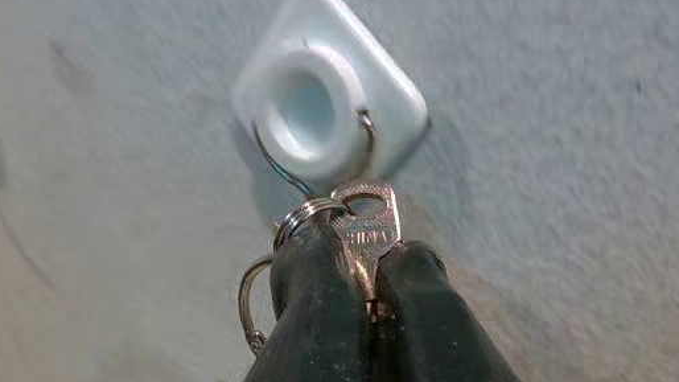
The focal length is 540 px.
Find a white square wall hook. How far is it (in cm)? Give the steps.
Pixel: (325, 99)
Opposite edges: (266, 34), (388, 173)
Span in the image = √((388 − 266)² + (173 − 34)²) = 185 px
Actual span ≈ 4.6 cm
Distance from the camera = focal length × actual span / span in the image = 540 × 4.6 / 185 = 13.4 cm
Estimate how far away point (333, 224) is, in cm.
12.0
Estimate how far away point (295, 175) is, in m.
0.13
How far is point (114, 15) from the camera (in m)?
0.17
